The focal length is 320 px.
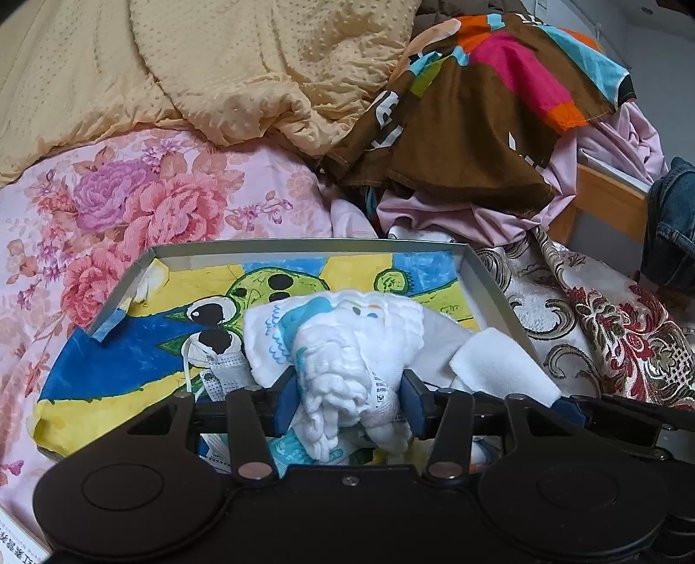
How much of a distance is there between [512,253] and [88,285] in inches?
19.48

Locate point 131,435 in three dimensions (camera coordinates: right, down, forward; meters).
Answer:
(-0.054, 0.034, 0.062)

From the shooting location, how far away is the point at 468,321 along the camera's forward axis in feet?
0.930

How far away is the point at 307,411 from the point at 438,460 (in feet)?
0.242

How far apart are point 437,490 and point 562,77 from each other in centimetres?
46.6

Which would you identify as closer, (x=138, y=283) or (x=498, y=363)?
(x=498, y=363)

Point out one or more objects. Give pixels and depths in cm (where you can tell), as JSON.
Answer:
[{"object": "face mask", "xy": [217, 365]}, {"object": "white crinkled muslin cloth", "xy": [343, 347], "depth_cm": 13.7}, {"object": "yellow dotted blanket", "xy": [217, 78], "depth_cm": 42.9}, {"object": "brown multicoloured garment", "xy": [478, 122], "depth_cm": 30.3}, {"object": "grey tray", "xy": [304, 247], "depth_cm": 32.9}, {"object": "floral pink sheet", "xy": [130, 204], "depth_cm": 34.6}]

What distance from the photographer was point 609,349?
0.191 m

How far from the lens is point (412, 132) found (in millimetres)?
349

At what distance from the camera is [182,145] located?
0.401 metres

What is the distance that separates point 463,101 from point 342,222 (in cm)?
21.8

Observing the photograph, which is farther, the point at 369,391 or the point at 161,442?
the point at 369,391

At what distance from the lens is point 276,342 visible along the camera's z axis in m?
0.155

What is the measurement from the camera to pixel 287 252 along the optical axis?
32.9 cm

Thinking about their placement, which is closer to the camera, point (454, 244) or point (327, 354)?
point (327, 354)

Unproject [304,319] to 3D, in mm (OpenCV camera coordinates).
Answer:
(-23, 10, 155)

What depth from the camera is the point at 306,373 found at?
0.429 feet

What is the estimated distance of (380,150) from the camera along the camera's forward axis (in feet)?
1.345
